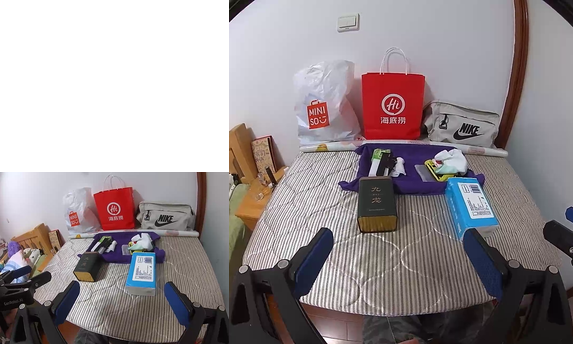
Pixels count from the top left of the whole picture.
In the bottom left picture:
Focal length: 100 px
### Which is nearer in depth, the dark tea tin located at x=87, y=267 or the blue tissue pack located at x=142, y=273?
The blue tissue pack, I think.

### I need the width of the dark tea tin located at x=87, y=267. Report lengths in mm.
Something like 95 mm.

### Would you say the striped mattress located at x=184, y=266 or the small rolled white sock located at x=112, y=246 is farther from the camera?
The small rolled white sock is the farther one.

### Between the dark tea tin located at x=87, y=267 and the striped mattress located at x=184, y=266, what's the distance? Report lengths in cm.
Close to 39.9 cm.

